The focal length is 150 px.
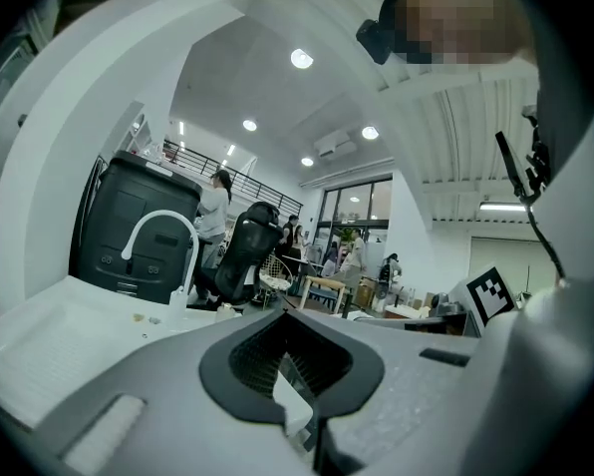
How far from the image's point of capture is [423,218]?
10.056 feet

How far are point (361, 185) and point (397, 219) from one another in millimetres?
2282

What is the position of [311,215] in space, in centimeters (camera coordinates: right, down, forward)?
(65.5, -103.3, 671.0)

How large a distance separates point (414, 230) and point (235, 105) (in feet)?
22.02

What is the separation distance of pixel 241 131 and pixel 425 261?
284.82 inches

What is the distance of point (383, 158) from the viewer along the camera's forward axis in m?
4.75

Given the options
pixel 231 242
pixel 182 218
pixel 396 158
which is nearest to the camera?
pixel 182 218

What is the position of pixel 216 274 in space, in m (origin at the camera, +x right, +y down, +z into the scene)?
(-0.557, 0.260, 0.951)

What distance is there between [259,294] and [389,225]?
4.35 metres

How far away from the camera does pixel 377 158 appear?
4.87m

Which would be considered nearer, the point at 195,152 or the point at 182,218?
the point at 182,218

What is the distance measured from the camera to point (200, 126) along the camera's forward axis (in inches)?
157.70

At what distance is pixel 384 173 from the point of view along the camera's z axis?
15.679 ft

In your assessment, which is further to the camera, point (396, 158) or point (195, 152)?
point (195, 152)

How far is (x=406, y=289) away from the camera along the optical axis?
10.987ft

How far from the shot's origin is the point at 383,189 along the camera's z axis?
16.661 feet

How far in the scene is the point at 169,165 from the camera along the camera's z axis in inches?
144.24

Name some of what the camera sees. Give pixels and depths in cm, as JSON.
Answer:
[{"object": "small bottle", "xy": [225, 308], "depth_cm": 46.9}]
